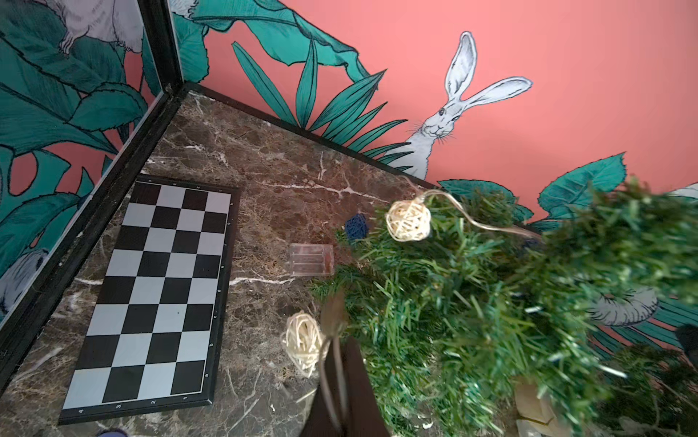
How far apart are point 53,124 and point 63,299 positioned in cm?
20.1

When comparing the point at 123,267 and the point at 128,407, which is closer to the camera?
the point at 128,407

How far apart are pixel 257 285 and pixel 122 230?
0.627 ft

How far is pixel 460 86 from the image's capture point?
1.472 feet

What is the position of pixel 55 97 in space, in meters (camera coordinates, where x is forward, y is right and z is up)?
(0.287, -0.339, 0.127)

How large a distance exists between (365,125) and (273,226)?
0.289 metres

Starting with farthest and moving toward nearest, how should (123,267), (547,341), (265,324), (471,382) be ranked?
(265,324) > (123,267) > (471,382) > (547,341)

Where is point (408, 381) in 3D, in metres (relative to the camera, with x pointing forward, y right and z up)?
(0.203, 0.055, -0.132)

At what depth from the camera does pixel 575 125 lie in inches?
19.06

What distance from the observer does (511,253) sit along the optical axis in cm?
17.7

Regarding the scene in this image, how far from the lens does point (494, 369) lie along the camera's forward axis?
0.474 ft

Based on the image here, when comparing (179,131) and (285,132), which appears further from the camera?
(285,132)

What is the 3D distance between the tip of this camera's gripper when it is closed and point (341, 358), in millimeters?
15

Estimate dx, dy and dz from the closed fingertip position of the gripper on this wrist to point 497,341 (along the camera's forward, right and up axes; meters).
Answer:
(0.046, 0.089, -0.019)

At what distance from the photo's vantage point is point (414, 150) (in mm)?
591

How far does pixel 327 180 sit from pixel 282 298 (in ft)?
0.785

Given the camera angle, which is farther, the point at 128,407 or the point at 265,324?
the point at 265,324

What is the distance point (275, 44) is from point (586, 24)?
47.5cm

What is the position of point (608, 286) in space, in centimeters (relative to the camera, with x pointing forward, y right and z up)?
(13.4, 14.6, -3.8)

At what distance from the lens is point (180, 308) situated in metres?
0.319

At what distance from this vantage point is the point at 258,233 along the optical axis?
42.6 cm

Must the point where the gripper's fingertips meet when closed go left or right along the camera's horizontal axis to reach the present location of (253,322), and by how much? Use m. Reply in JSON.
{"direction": "left", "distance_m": 0.136}

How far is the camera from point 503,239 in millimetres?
180

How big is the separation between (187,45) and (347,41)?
294 mm

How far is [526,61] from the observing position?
1.319ft

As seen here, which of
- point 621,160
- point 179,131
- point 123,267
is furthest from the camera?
point 621,160

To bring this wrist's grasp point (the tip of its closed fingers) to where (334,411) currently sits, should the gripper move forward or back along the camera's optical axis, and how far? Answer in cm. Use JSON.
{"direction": "back", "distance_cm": 3.3}
